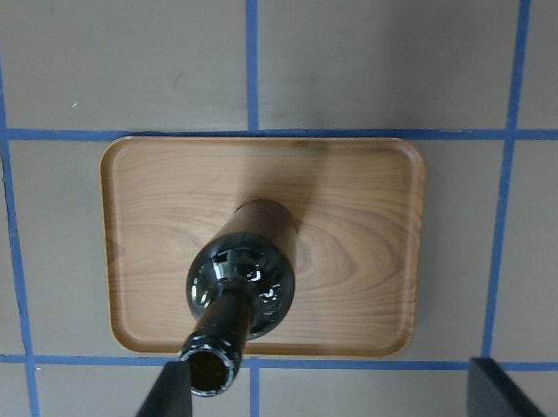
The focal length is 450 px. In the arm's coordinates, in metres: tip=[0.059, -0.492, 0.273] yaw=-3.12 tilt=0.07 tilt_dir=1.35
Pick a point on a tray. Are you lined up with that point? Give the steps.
Tray: at (352, 192)
Spot straight below the gripper: (310, 213)
Error right in the picture ≈ 0.041 m
Error up in the picture ≈ 0.021 m
Picture right, in the arm's axes = (cos(yaw), sin(yaw)) = (cos(-3.12), sin(-3.12)) = (-1.000, -0.022)
Picture up, in the arm's axes = (-sin(yaw), cos(yaw)) = (0.022, -1.000)
Move = error right × picture right + error up × picture up = 0.041 × (-1.000, -0.022) + 0.021 × (0.022, -1.000) = (-0.041, -0.022) m
New position = tip + move = (0.059, -0.492) + (-0.041, -0.022) = (0.018, -0.514) m
Length of the move = √((-0.041)² + (-0.022)²) = 0.047 m
Lined up (within 0.02 m)? 0.047 ≥ 0.02, so no
